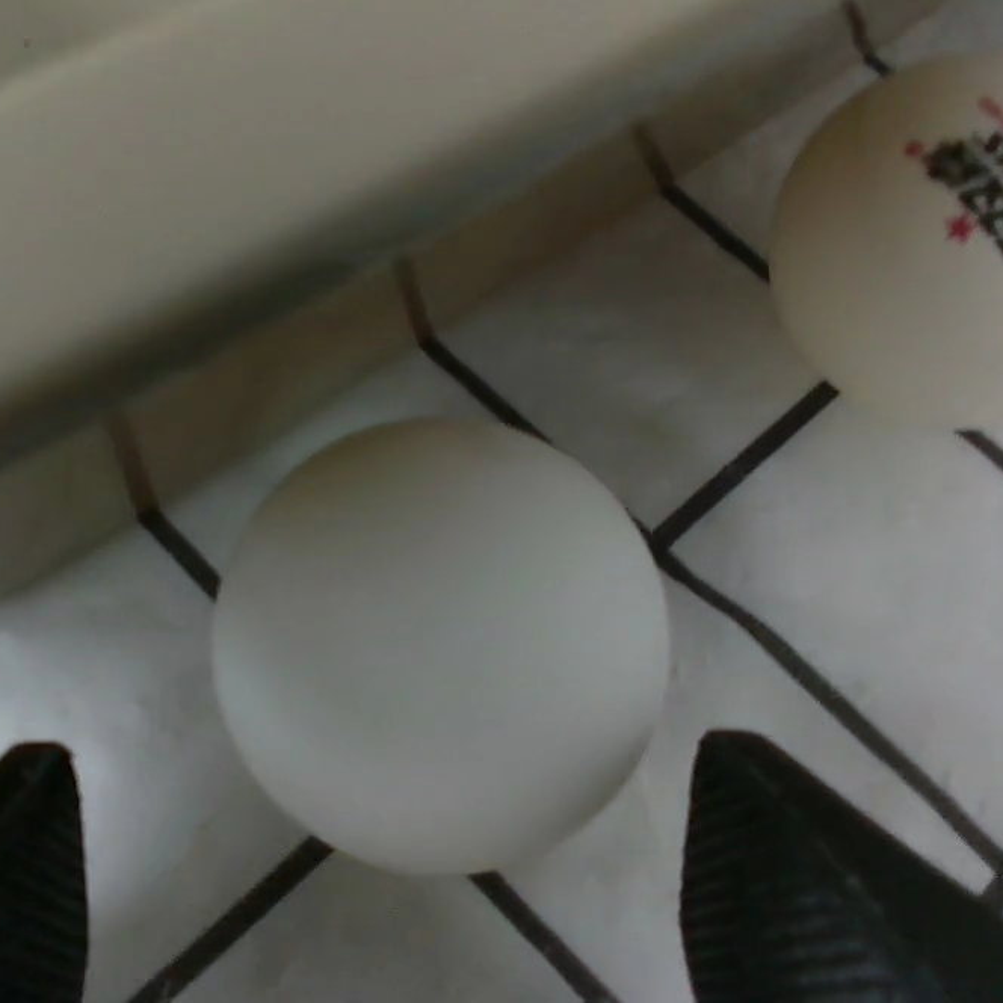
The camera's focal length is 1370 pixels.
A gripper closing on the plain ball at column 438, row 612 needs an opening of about 3.8 cm.
